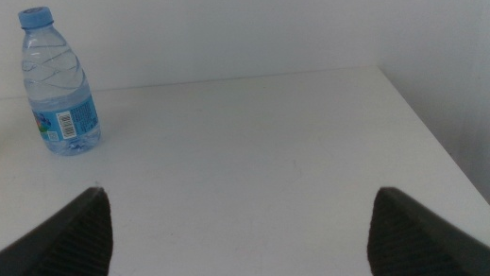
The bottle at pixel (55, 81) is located 39.0 centimetres from the end effector's fingertips.
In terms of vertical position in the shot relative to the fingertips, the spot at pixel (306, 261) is further down.
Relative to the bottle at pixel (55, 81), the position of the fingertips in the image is lower.
